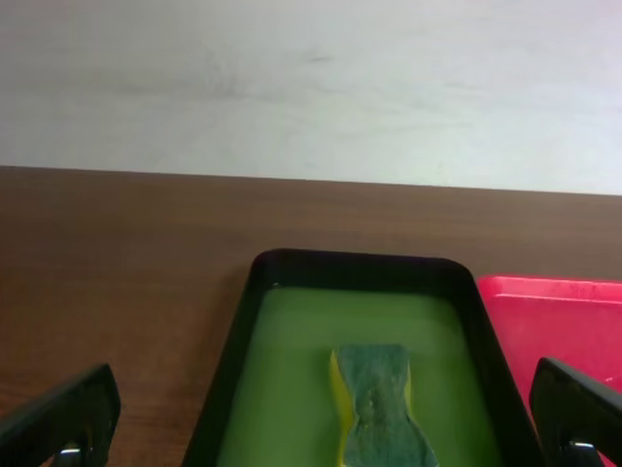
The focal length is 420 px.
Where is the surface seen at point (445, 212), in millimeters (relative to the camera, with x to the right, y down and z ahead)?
(177, -28, 548)

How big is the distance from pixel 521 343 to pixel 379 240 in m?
0.191

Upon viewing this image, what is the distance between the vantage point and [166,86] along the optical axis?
1.915 ft

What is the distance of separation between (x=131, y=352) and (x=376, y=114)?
0.424 m

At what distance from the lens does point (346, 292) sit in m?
0.390

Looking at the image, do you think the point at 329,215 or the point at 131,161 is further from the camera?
the point at 131,161

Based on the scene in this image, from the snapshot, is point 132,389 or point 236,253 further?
point 236,253

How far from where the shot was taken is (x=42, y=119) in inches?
24.45

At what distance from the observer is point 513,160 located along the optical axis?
59.3 cm

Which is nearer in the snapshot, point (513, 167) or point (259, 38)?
point (259, 38)

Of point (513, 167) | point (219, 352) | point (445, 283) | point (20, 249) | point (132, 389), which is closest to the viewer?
point (132, 389)

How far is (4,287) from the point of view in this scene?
39.8cm

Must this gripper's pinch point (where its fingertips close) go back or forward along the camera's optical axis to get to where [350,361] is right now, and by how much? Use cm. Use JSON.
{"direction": "forward", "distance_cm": 19.1}

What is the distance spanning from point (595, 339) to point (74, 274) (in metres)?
0.478

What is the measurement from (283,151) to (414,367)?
1.286ft

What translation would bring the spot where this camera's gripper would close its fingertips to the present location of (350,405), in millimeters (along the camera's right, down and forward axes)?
(21, 72, 163)

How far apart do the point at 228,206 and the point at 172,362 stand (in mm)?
266

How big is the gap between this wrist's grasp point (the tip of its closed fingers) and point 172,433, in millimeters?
218

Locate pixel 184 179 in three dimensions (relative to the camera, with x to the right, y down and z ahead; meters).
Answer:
(-0.185, -0.079, 0.626)

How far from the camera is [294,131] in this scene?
60.0 cm

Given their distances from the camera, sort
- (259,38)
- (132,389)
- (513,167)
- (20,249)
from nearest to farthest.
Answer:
1. (132,389)
2. (20,249)
3. (259,38)
4. (513,167)

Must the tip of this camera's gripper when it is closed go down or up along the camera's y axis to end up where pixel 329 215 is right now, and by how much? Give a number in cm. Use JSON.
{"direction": "up", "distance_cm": 5.6}

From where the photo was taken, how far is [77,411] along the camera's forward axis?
82 mm

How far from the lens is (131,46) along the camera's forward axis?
560mm

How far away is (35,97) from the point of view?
0.606 metres

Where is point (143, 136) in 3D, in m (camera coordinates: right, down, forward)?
(-0.244, -0.141, 0.622)

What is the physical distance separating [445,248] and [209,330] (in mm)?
271
